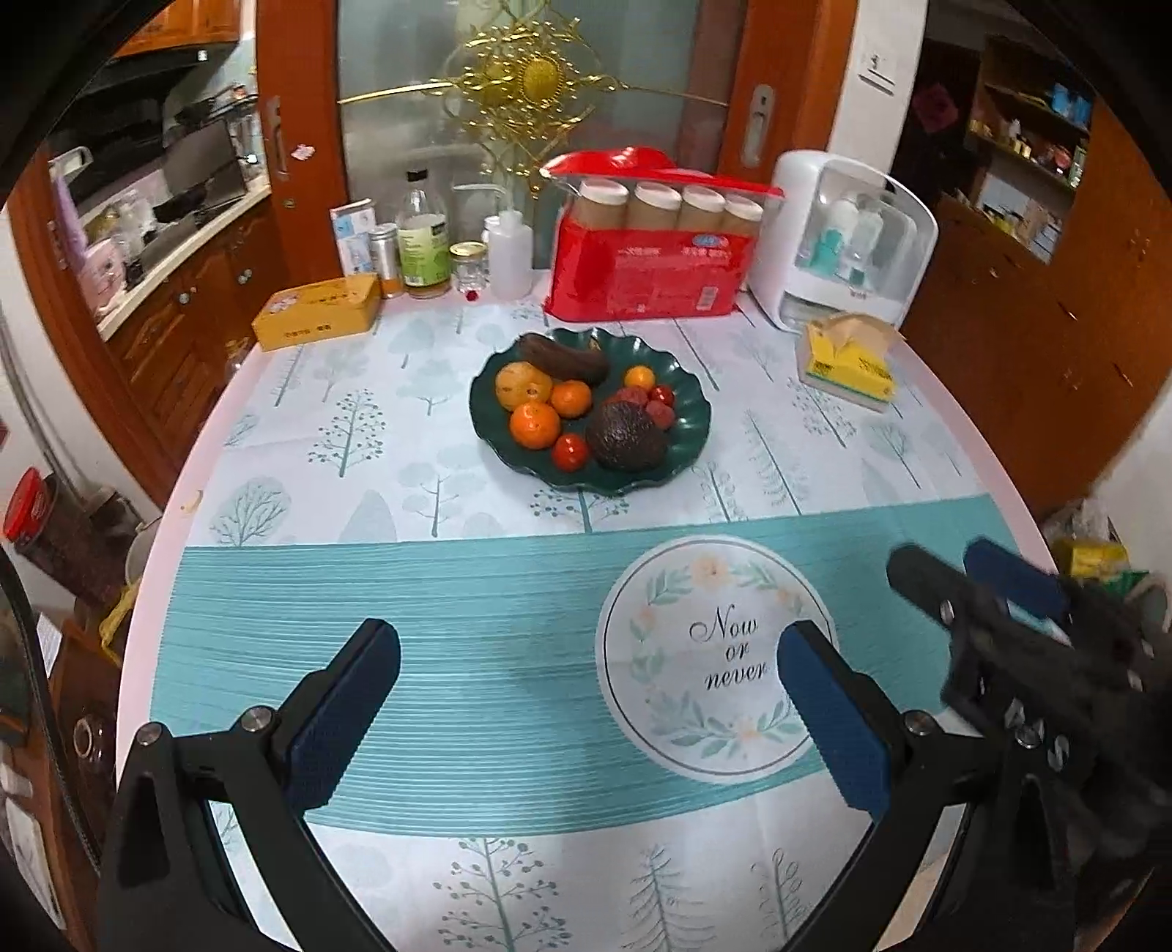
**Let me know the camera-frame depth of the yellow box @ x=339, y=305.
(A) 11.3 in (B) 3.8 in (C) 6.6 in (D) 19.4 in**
D

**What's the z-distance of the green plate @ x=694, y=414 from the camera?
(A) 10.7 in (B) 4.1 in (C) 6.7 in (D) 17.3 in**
D

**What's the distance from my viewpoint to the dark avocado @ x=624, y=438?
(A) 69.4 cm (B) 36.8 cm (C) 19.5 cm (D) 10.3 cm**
B

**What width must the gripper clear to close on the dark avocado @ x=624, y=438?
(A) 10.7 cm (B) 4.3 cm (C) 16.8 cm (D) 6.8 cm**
D

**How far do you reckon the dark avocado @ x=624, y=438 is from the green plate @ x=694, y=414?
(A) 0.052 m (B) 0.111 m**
B

